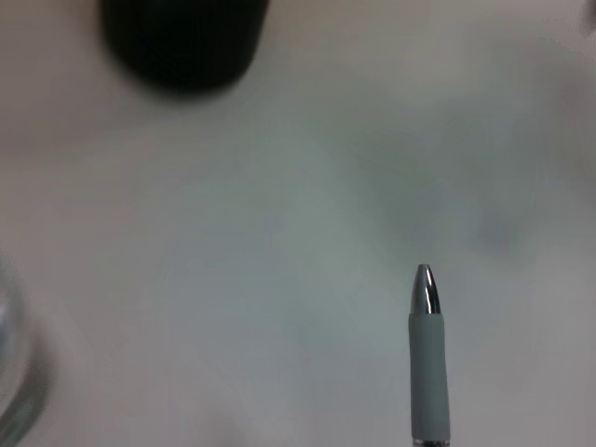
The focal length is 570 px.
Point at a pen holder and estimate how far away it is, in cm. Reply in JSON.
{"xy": [182, 42], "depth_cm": 24.4}
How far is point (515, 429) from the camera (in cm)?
27.3
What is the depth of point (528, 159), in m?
0.33
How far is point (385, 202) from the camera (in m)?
0.30
